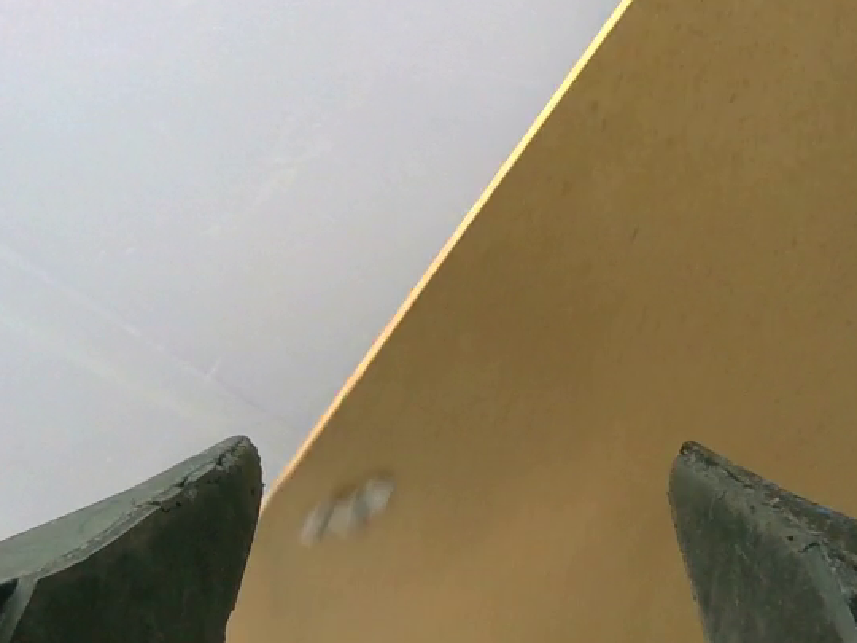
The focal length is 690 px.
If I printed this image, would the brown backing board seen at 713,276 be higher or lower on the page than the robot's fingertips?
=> higher
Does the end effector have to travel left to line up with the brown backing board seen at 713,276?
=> no
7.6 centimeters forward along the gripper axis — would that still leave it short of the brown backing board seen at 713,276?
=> no
